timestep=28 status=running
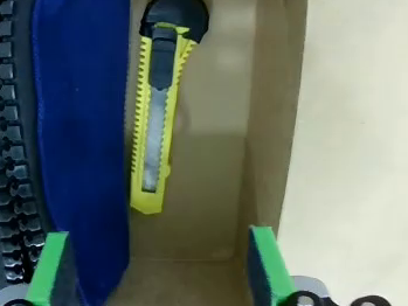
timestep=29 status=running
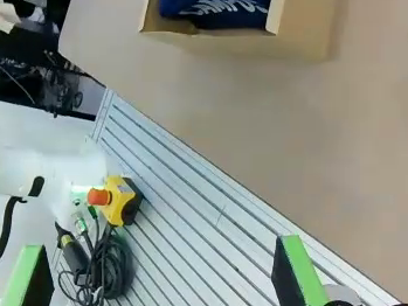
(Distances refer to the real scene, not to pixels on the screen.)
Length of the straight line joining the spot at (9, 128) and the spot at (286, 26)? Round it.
They're about 1.00 m apart.

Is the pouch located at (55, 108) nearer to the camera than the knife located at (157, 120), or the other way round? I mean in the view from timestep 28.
Closer: the pouch

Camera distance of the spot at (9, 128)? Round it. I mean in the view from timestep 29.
Close to 1.13 m.

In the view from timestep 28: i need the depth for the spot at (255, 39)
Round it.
It's about 0.25 m away.

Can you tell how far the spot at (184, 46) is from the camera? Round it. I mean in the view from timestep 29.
That's 0.57 m.

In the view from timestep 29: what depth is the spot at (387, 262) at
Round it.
Somewhere near 0.34 m.

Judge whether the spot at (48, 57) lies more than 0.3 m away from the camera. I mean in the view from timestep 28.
No.

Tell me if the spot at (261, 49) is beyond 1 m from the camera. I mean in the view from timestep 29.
No.

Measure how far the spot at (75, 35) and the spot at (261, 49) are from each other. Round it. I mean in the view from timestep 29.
I get 0.60 m.

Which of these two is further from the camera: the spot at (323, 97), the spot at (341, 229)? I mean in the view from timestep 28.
The spot at (341, 229) is farther.

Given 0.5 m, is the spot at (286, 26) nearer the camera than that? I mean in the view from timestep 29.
Yes.

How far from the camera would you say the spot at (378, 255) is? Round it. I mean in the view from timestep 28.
Approximately 0.22 m.

